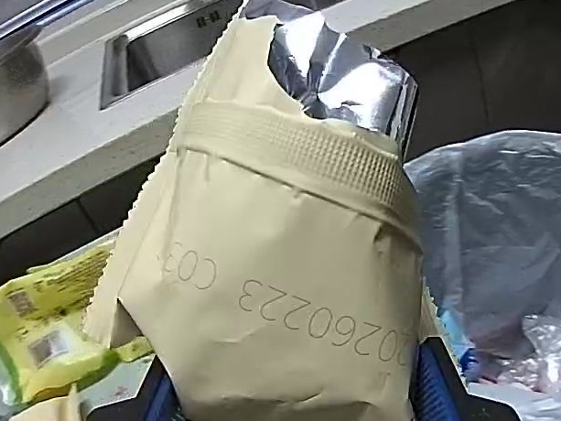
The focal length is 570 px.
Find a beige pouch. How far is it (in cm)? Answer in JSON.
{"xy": [265, 259], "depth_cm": 9.8}
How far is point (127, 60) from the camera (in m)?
0.891
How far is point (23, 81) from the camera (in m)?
0.722
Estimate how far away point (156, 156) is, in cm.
59.7
